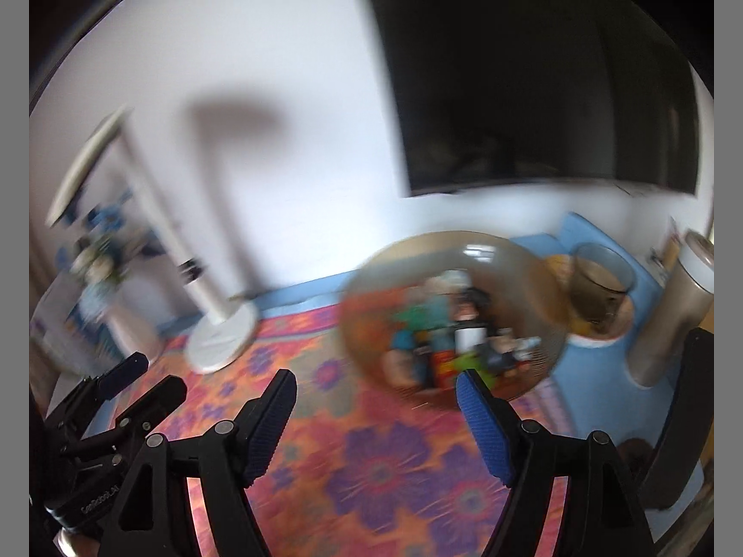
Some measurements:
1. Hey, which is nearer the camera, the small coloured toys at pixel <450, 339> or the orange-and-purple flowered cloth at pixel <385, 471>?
The orange-and-purple flowered cloth
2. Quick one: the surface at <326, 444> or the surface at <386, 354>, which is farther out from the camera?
The surface at <386, 354>
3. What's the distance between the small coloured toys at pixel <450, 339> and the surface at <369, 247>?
24.0cm
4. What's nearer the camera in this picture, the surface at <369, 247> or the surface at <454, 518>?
The surface at <454, 518>
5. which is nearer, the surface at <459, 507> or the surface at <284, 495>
The surface at <459, 507>
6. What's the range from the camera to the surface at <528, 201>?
41.3cm
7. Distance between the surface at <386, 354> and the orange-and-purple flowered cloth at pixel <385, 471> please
13.6cm
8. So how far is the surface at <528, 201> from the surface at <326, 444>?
51.5cm
